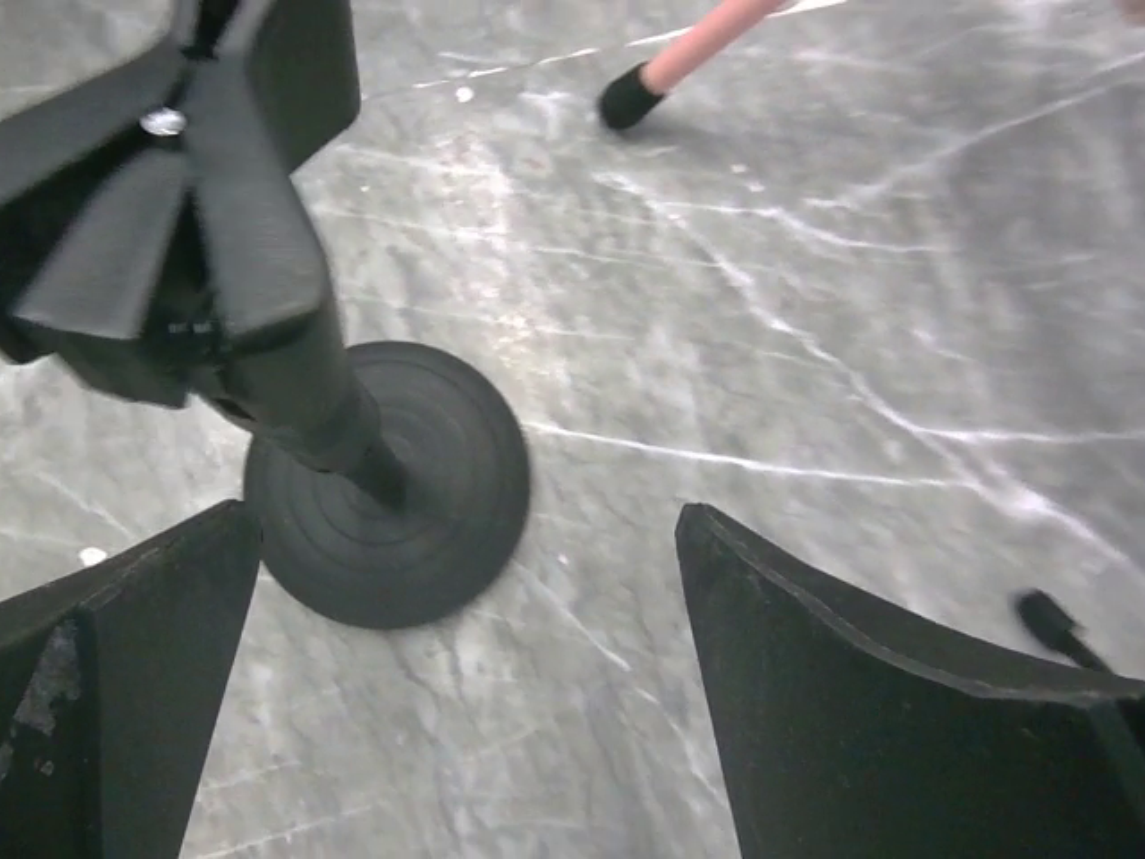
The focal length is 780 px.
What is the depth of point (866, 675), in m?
0.073
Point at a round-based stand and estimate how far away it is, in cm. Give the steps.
Location: (385, 568)
Edges: (290, 592), (497, 392)
Size in the image = √((497 - 290)² + (592 - 392)²) = 288 px
Physical size ≈ 10.9 cm
Depth = focal length · physical size / size in the image = 780 · 10.9 / 288 = 29.5 cm
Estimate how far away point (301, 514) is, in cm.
29.3
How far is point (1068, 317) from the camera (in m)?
0.313
